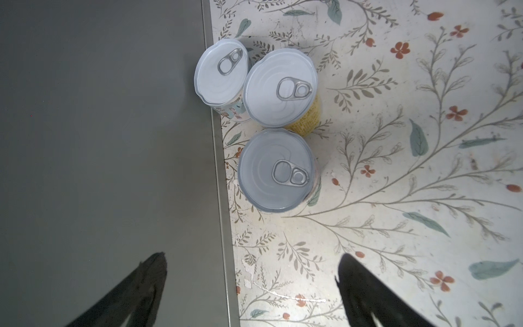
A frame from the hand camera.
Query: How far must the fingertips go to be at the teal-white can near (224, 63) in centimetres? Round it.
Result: approx 20cm
